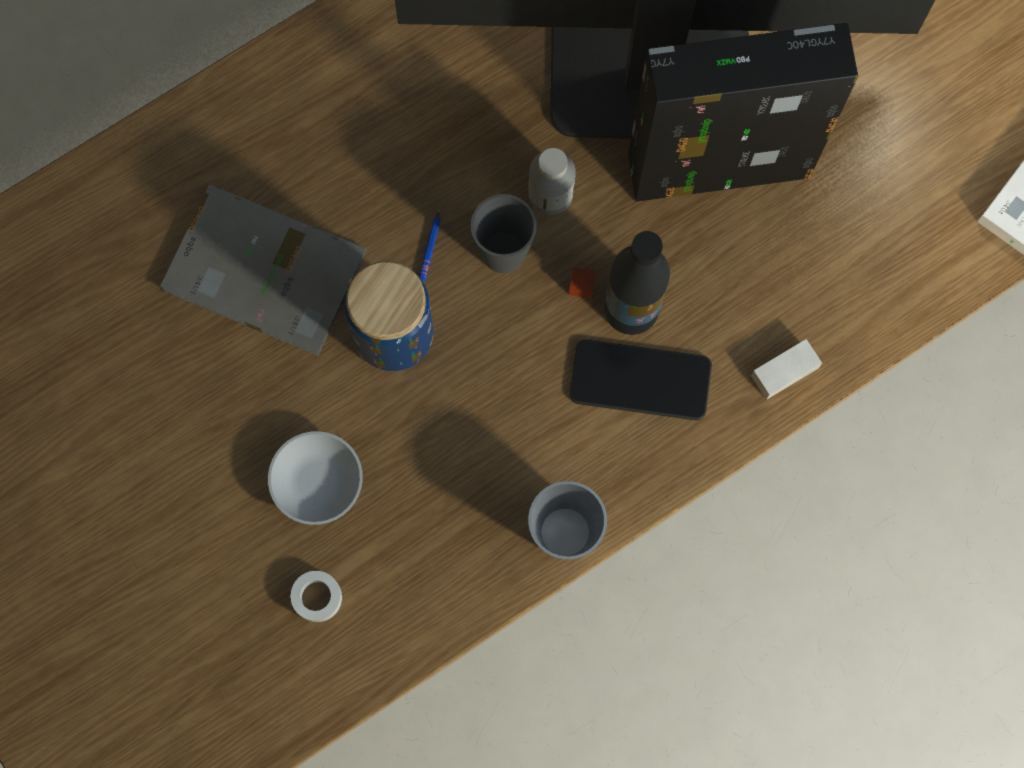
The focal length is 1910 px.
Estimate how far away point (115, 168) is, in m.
2.103
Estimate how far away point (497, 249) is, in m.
2.080
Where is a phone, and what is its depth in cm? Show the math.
Position in the image: (641, 379)
Edge pixels: (573, 370), (708, 389)
Apparent size = √((708 − 573)² + (389 − 370)²) = 136 px
True size ≈ 14.6 cm
Depth = focal length × true size ÷ apparent size = 1910 × 14.6 ÷ 136 = 205.0 cm
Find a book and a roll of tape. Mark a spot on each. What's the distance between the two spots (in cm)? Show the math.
Book: at (263, 269), depth ≈ 206.7 cm
Roll of tape: at (301, 587), depth ≈ 198.3 cm
Difference in the image plane ≈ 33.9 cm
Depth difference = 206.7 − 198.3 = 8.4 cm
Straight-line distance = √(difference in the image plane² + depth difference²) = √(33.9² + 8.4²) = 34.9 cm
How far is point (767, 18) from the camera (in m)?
1.987
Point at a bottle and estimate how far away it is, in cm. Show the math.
Position in the image: (637, 285)
Edge pixels: (610, 274), (665, 290)
Apparent size = √((665 − 610)² + (290 − 274)²) = 57 px
True size ≈ 5.7 cm
Depth = focal length × true size ÷ apparent size = 1910 × 5.7 ÷ 57 = 191.0 cm
